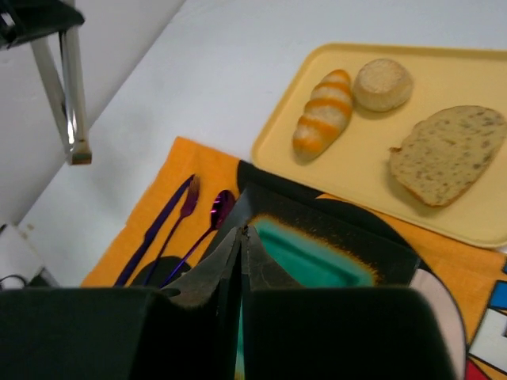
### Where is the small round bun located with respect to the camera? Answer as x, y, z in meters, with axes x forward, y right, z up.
0.346, 0.142, 0.117

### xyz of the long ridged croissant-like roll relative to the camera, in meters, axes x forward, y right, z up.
0.368, 0.082, 0.086

